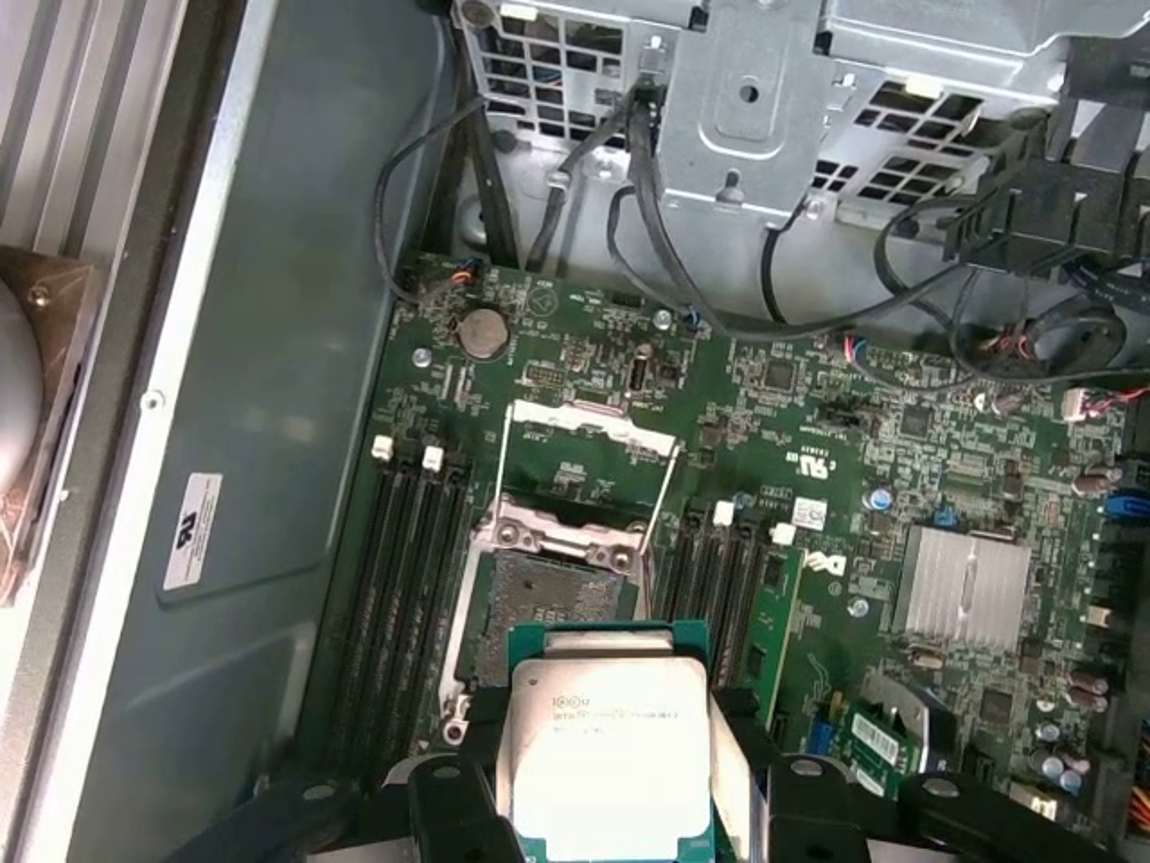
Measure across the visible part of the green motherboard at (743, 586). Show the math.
Physical size ≈ 30.2 cm
Opposite edges: (348, 506), (1082, 655)
Size in pixels = sqrt((1082 - 348)^2 + (655 - 506)^2) = 749 px
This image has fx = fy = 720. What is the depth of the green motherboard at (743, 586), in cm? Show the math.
Distance = focal length * physical size / size in pixels = 720 * 30.2 / 749 = 29.0 cm
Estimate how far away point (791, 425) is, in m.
0.292
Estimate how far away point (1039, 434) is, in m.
0.290
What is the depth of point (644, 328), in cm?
29.7
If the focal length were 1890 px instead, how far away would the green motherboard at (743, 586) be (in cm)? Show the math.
Distance = focal length * physical size / size in pixels = 1890 * 30.2 / 749 = 76.2 cm
